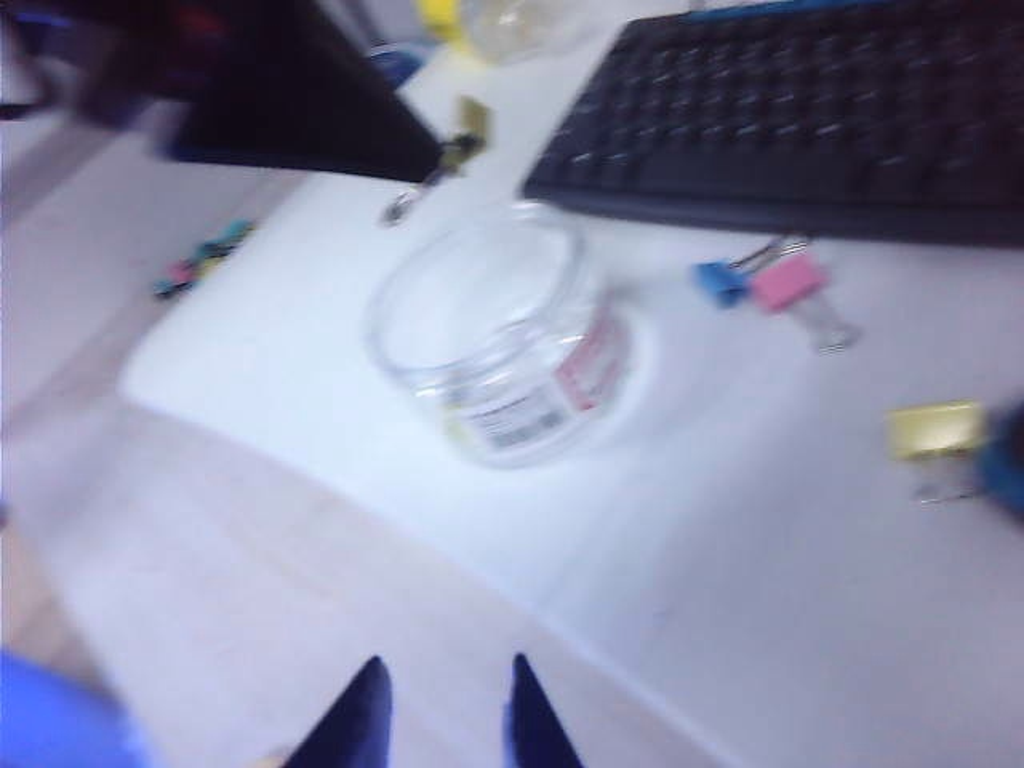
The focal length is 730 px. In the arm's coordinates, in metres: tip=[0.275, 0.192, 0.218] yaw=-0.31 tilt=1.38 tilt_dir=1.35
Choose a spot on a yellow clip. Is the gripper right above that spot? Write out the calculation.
Yellow clip: pixel (940, 428)
Spot straight below the gripper: below the picture
Error right in the picture: about 0.096 m
Error up in the picture: about 0.120 m
Picture right, in the arm's axes = (cos(yaw), sin(yaw)) = (cos(-0.31), sin(-0.31)) = (0.952, -0.305)
Picture up, in the arm's axes = (-sin(yaw), cos(yaw)) = (0.305, 0.952)
Move = error right * picture right + error up * picture up = 0.096 * (0.952, -0.305) + 0.120 * (0.305, 0.952) = (0.128, 0.085) m
New position = tip + move = (0.275, 0.192) + (0.128, 0.085) = (0.403, 0.277) m
Distance to move = sqrt(0.128^2 + 0.085^2) = 0.154 m
Lined up (within 0.02 m)? 0.154 >= 0.02, so no
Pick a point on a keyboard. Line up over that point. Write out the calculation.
Keyboard: pixel (866, 119)
Spot straight below the gripper: below the picture
Error right in the picture: about 0.119 m
Error up in the picture: about 0.263 m
Picture right, in the arm's axes = (cos(yaw), sin(yaw)) = (cos(-0.31), sin(-0.31)) = (0.952, -0.305)
Picture up, in the arm's axes = (-sin(yaw), cos(yaw)) = (0.305, 0.952)
Move = error right * picture right + error up * picture up = 0.119 * (0.952, -0.305) + 0.263 * (0.305, 0.952) = (0.194, 0.214) m
New position = tip + move = (0.275, 0.192) + (0.194, 0.214) = (0.469, 0.406) m
Distance to move = sqrt(0.194^2 + 0.214^2) = 0.289 m
Lined up before moving (within 0.02 m)? 0.289 >= 0.02, so no
